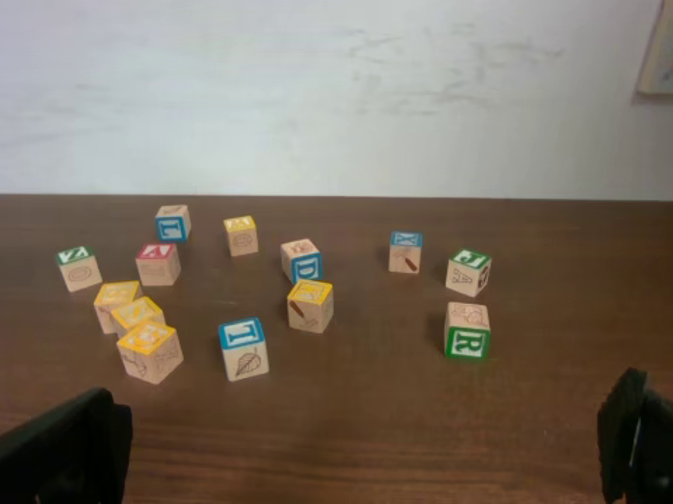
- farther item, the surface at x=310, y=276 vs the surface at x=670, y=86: The surface at x=670, y=86
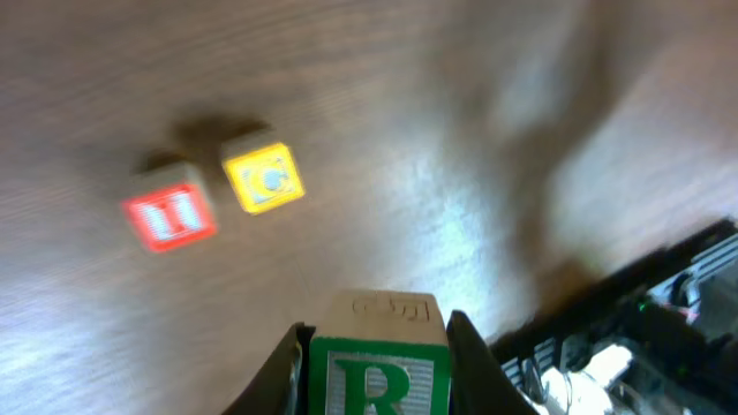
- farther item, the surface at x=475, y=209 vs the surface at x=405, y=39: The surface at x=475, y=209
